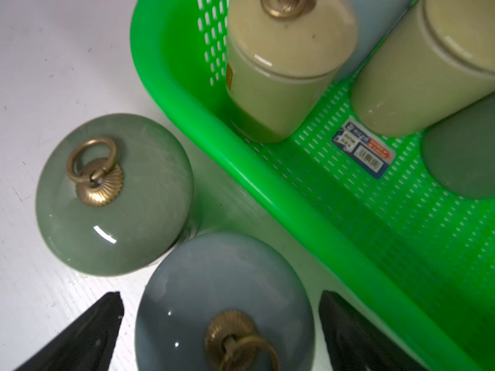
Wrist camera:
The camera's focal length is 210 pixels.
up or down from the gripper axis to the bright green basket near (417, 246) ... down
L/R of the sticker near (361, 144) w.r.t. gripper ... right
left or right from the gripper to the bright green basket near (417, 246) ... right
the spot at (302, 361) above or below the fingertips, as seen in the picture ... below
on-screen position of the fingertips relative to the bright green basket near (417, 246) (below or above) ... below
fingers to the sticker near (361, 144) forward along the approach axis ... 0.135 metres
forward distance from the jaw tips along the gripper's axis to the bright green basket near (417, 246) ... 0.078 metres
